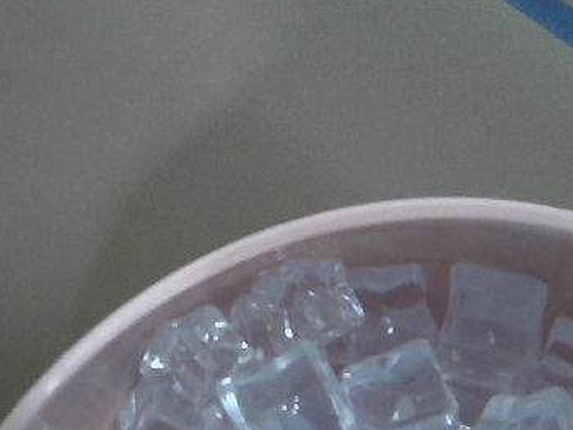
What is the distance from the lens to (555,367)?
0.191 meters

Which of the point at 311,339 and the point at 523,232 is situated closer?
the point at 523,232

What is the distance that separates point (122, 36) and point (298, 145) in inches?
2.52

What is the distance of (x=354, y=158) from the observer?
9.28 inches

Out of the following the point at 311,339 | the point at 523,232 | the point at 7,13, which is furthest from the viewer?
the point at 7,13

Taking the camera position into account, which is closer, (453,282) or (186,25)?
(453,282)

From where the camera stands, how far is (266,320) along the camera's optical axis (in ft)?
0.600

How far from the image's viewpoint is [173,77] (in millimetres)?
229

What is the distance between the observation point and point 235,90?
23.1cm

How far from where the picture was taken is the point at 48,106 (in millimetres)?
226

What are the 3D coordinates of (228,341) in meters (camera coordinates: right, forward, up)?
(-0.014, 0.181, -0.030)

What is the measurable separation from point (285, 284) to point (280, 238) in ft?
0.163

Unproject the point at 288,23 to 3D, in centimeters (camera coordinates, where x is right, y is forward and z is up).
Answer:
(0.1, 23.2, 5.9)

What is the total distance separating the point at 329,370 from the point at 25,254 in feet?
0.342

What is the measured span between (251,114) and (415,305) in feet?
0.263

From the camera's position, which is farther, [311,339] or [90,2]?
[90,2]

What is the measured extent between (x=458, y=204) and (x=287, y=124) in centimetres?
10.3

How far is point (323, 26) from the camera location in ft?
0.763

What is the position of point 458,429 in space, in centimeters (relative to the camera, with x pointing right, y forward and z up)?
(4.0, 18.5, -5.1)

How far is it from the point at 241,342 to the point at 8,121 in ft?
0.344

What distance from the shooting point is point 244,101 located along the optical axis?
0.231 m

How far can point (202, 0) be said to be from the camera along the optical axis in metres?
0.229

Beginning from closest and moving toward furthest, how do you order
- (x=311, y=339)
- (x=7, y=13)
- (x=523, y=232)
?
(x=523, y=232) < (x=311, y=339) < (x=7, y=13)
